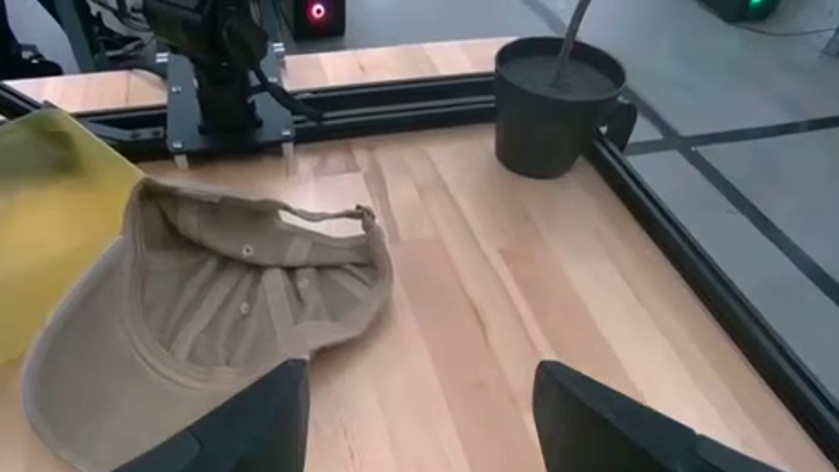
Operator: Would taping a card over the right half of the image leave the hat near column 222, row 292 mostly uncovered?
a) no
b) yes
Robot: b)
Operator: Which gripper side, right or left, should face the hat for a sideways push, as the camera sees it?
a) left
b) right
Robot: a)
